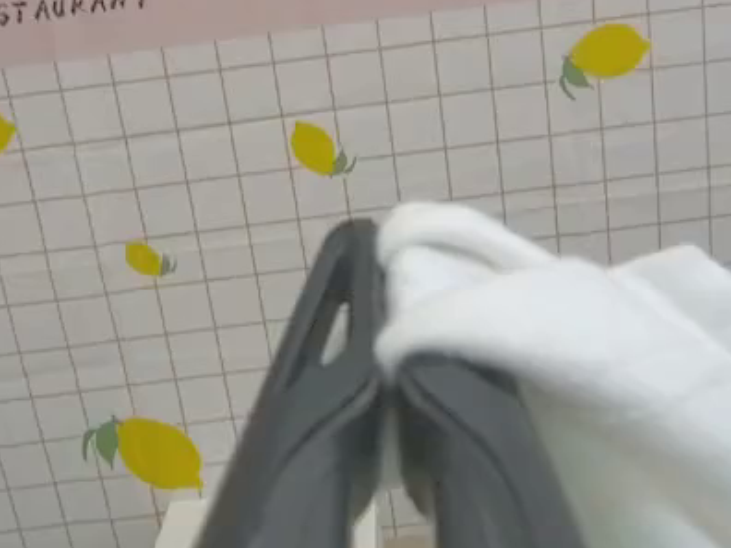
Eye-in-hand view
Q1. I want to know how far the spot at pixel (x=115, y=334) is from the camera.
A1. 911 mm.

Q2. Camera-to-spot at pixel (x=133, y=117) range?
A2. 831 mm.

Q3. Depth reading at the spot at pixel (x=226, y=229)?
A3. 875 mm.

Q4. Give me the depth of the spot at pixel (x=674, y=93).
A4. 841 mm.

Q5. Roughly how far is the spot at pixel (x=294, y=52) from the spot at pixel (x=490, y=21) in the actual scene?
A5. 182 mm.

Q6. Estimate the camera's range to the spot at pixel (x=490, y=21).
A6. 812 mm.

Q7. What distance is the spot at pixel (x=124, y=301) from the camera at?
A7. 899 mm.

